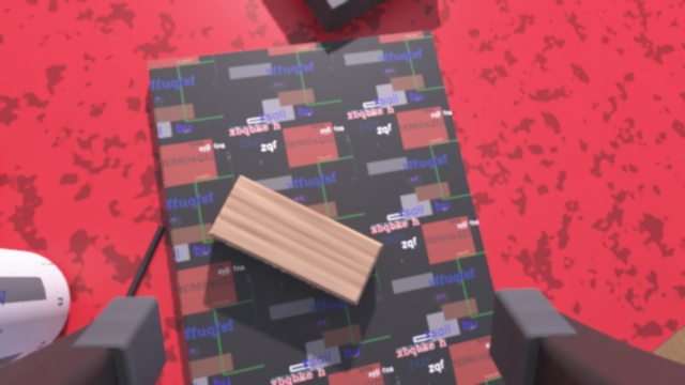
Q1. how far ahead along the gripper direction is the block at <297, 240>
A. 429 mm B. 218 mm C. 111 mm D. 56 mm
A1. C.

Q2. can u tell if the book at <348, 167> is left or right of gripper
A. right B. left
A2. A.

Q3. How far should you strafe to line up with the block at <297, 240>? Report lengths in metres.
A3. Left: 0.015 m

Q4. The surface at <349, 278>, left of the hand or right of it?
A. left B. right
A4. B.

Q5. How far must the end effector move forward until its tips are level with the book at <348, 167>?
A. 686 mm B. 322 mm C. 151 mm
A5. C.

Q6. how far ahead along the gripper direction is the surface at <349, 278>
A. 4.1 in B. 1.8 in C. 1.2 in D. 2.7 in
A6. A.

